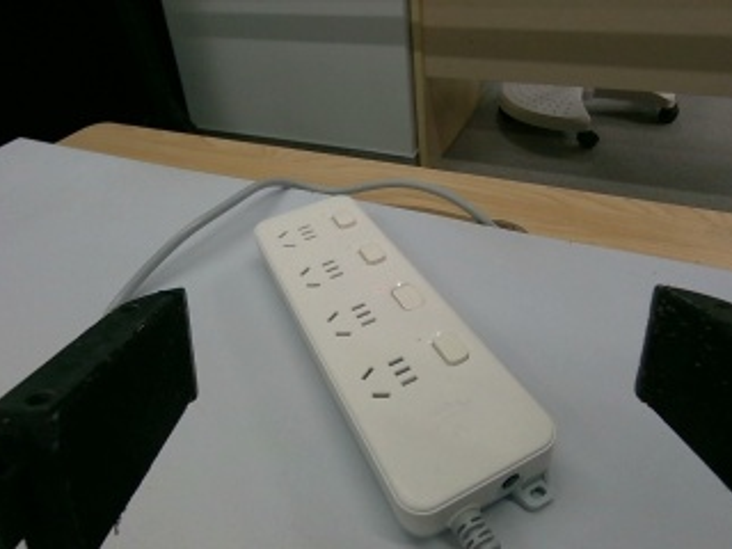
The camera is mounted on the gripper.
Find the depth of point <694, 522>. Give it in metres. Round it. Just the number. 0.19
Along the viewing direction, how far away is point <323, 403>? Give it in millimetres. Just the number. 249
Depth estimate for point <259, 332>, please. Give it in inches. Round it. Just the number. 12
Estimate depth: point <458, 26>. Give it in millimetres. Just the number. 1307
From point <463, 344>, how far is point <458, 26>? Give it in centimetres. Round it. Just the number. 130
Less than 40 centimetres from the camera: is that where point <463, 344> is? yes
